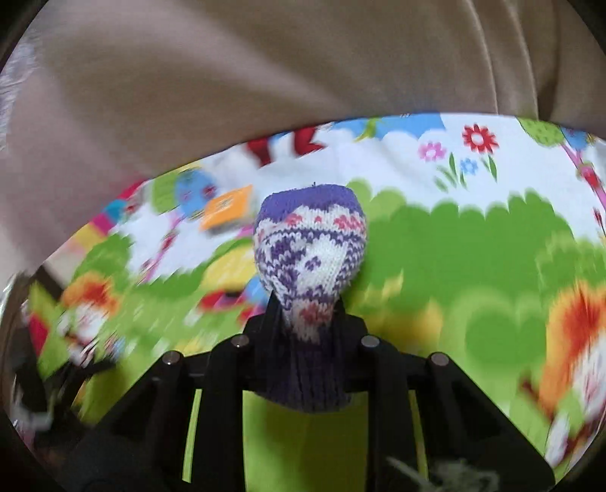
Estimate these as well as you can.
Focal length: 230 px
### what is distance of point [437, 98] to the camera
0.197 m

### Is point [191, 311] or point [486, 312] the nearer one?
point [486, 312]

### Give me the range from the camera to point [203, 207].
0.347 m

